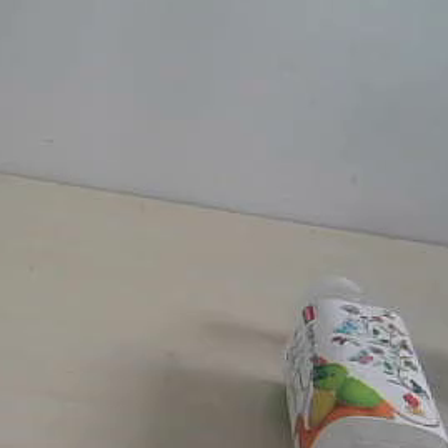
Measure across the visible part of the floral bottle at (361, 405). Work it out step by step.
Actual size ~ 6.6 cm
Edges: (291, 432), (425, 381)
Apparent size = sqrt((425 - 291)**2 + (432 - 381)**2) = 143 px
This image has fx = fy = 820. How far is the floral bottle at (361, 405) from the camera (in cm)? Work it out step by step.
Depth = focal length * actual size / apparent size = 820 * 6.6 / 143 = 37.8 cm
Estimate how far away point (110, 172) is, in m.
0.676
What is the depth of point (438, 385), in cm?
50.6
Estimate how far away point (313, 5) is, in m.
0.598
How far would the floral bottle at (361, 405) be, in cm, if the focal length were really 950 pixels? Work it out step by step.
Depth = focal length * actual size / apparent size = 950 * 6.6 / 143 = 43.8 cm
